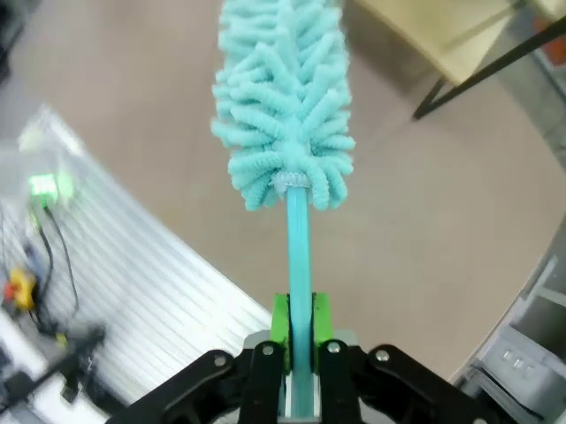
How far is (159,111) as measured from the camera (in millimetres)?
483

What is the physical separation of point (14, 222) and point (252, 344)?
0.88m

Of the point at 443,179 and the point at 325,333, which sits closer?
the point at 325,333

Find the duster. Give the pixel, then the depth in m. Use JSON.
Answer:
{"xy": [283, 98], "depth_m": 0.118}

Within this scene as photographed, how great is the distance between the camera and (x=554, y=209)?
1.598 feet

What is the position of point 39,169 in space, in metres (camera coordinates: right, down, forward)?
(-0.547, -0.111, 0.561)

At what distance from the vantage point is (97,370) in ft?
2.18

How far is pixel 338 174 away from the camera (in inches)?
5.04

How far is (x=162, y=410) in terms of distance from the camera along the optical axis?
76 mm

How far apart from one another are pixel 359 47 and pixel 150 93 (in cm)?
36.1

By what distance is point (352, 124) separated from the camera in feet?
1.58

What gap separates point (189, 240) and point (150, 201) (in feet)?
0.31

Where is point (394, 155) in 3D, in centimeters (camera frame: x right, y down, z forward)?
(18.1, -10.1, 48.4)

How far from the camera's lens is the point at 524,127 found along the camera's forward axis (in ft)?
1.55

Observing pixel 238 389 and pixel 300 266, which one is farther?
pixel 300 266

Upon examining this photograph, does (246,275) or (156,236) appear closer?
(246,275)

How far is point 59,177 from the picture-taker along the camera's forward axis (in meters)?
0.62

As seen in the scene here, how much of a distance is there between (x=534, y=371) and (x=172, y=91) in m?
1.72
